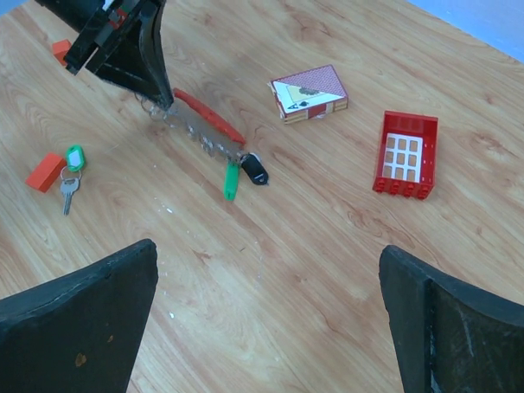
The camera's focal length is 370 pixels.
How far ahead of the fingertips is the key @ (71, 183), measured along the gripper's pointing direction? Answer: 9.6 in
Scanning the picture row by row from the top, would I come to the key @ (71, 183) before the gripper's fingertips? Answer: Yes
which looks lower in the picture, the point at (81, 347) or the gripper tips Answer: The point at (81, 347)
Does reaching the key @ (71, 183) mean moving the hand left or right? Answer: Left
